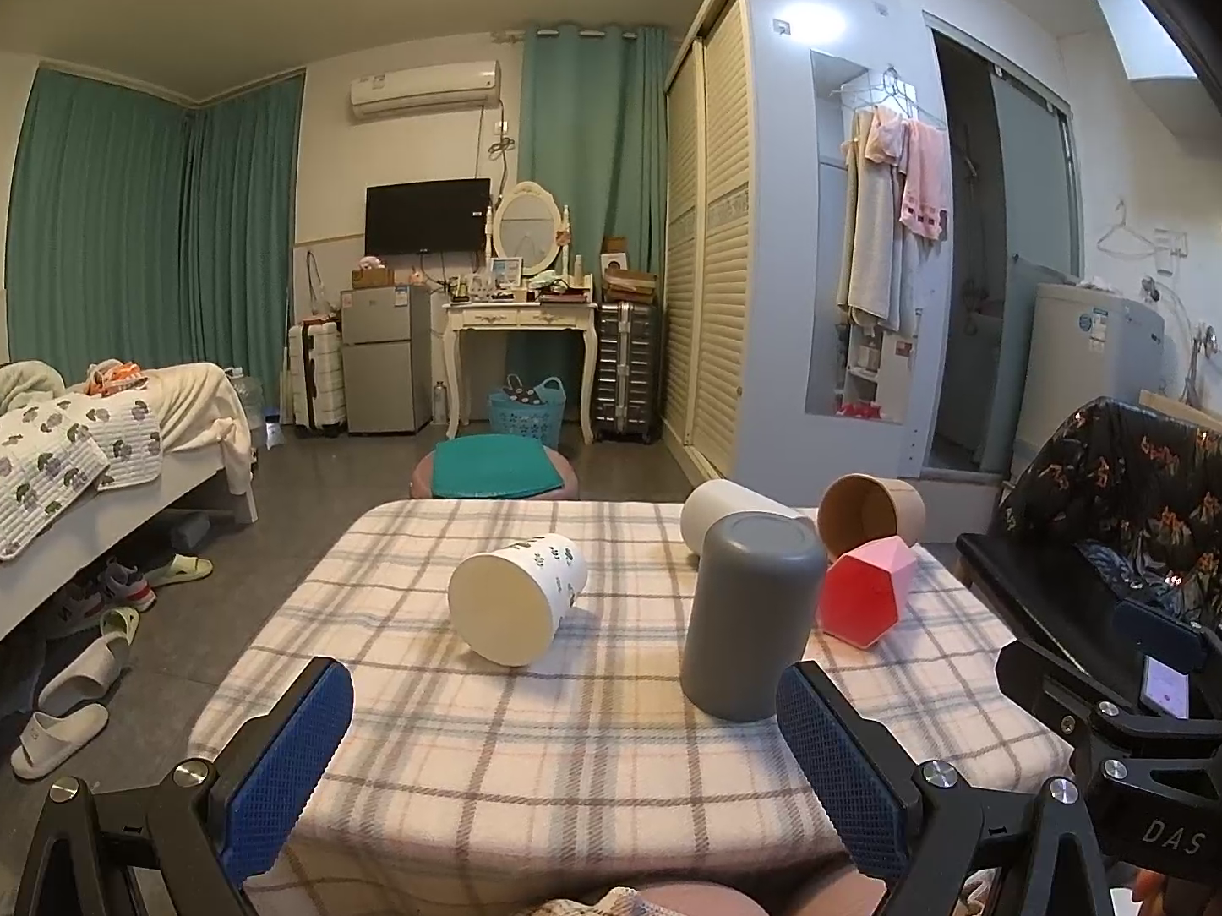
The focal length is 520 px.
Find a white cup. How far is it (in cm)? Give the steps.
Pixel: (513, 595)
Edge pixels: (463, 560), (561, 618)
Span in pixels = √((561 - 463)² + (618 - 560)²) = 114 px
True span ≈ 6.7 cm
Distance from the camera = focal length · true span / span in pixels = 520 · 6.7 / 114 = 30.6 cm
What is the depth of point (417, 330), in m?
2.59
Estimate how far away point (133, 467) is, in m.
0.99
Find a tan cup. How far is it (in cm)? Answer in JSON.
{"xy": [860, 507], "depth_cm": 43.9}
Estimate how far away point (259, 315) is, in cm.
282.3
